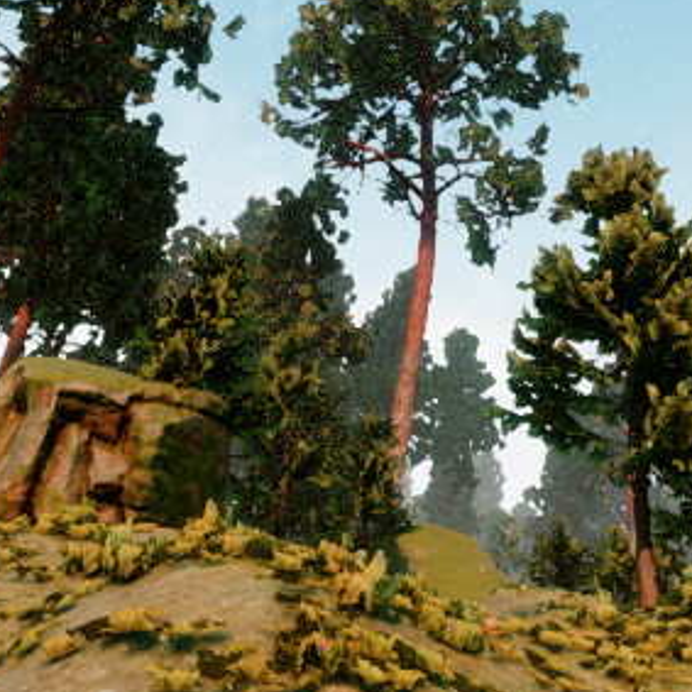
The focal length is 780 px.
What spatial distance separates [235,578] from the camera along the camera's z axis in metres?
7.91

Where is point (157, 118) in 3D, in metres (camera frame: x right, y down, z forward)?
(-10.19, -12.84, 43.21)

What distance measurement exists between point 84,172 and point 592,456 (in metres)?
21.1

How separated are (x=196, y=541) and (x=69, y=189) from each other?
918 inches

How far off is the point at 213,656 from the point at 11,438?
7872 millimetres

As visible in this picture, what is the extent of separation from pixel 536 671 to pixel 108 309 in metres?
35.3

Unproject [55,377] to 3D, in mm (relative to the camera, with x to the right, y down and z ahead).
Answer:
(-4396, 339, 12980)

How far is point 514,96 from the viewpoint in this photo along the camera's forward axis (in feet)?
179

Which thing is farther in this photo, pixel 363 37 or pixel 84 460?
pixel 363 37

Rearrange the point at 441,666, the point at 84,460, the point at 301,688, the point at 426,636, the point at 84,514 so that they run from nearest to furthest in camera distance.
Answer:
1. the point at 301,688
2. the point at 441,666
3. the point at 426,636
4. the point at 84,514
5. the point at 84,460

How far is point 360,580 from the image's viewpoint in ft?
26.5

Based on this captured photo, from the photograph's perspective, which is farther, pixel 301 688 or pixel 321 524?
pixel 321 524

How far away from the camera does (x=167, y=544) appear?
30.9 ft

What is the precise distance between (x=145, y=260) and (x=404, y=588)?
1293 inches

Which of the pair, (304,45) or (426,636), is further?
(304,45)

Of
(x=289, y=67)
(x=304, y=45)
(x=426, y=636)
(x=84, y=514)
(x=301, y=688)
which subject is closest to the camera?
(x=301, y=688)

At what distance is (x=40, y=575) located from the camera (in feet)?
30.7

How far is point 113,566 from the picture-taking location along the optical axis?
28.5ft

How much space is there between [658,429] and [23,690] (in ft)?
35.9

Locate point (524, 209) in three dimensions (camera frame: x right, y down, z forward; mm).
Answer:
(11265, -8721, 47038)

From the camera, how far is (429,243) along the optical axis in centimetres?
5153

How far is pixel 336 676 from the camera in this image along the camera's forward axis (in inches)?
253

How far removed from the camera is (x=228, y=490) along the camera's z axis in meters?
43.9
